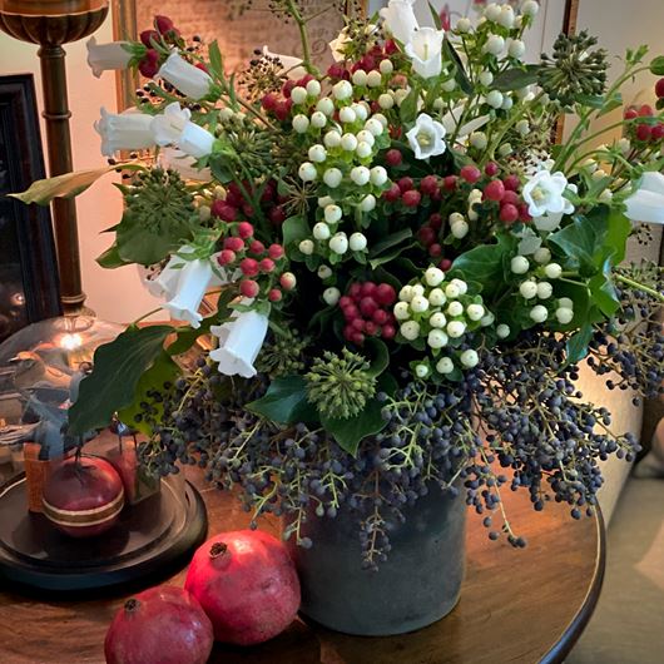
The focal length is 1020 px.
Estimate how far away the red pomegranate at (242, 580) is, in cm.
90.4
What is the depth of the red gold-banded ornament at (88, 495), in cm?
103.8
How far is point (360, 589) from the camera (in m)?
0.913
